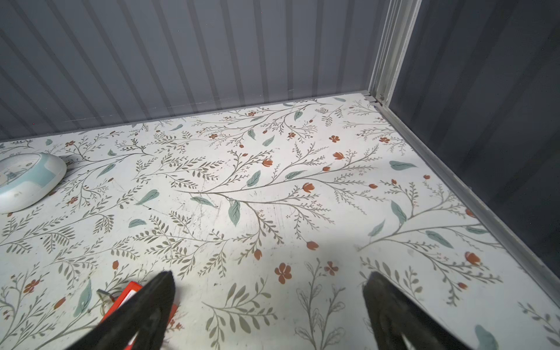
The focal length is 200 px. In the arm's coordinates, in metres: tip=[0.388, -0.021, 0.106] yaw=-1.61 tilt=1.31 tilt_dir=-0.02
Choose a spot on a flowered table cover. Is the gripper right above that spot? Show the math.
Flowered table cover: at (275, 201)
Where the gripper would land: (277, 332)
Offset right in the picture ≈ 0.001 m
Offset up in the picture ≈ 0.125 m
Picture right, in the arm's axes = (cos(yaw), sin(yaw)) = (cos(-1.61), sin(-1.61)) = (-0.039, -0.999)
Picture up, in the arm's axes = (-sin(yaw), cos(yaw)) = (0.999, -0.039)
Move = offset right × picture right + offset up × picture up = 0.001 × (-0.039, -0.999) + 0.125 × (0.999, -0.039) = (0.125, -0.006) m
Target = tip + move = (0.388, -0.021) + (0.125, -0.006) = (0.513, -0.027) m
Length of the move = √(0.125² + (-0.006)²) = 0.125 m
Lined up (within 0.02 m)? 0.125 ≥ 0.02, so no
